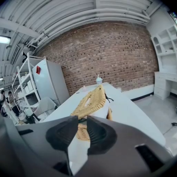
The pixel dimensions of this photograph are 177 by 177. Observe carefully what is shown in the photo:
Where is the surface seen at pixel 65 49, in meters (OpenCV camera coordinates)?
(-0.631, -1.134, 1.204)

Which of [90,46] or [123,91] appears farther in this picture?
[123,91]

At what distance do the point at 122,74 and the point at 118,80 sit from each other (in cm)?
19.3

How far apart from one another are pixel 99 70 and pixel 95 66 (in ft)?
0.42

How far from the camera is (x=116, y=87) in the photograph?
133.1cm

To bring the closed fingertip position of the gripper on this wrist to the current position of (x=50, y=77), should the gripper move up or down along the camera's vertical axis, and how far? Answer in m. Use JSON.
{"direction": "up", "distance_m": 0.268}

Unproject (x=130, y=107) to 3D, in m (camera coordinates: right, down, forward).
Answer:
(0.243, 0.108, 0.253)

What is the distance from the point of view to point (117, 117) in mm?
220

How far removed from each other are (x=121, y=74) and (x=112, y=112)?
1321 mm

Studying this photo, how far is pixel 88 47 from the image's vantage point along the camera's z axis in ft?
3.79

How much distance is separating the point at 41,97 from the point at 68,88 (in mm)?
759

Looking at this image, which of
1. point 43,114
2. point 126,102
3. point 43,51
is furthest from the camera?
point 43,51

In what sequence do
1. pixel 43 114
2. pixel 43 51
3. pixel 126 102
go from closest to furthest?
pixel 126 102, pixel 43 114, pixel 43 51

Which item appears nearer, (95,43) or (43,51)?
(95,43)

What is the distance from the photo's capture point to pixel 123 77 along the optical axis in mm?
1252

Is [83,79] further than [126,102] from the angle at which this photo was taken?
Yes

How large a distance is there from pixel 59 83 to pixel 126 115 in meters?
1.25

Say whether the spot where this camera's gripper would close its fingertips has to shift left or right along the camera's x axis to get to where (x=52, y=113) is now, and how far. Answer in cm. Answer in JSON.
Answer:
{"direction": "left", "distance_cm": 28.2}

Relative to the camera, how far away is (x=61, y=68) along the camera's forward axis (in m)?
1.26

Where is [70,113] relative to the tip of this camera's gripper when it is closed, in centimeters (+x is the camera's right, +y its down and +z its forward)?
(-10.8, 12.3, 22.2)

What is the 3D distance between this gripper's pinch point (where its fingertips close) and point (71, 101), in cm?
48.1

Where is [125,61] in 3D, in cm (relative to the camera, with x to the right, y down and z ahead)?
(98.1, -69.4, 114.8)

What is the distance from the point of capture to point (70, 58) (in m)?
1.26

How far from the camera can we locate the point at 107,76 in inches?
50.88

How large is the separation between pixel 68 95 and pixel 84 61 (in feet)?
3.32

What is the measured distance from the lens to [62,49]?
1.21 m

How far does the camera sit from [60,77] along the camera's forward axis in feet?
3.86
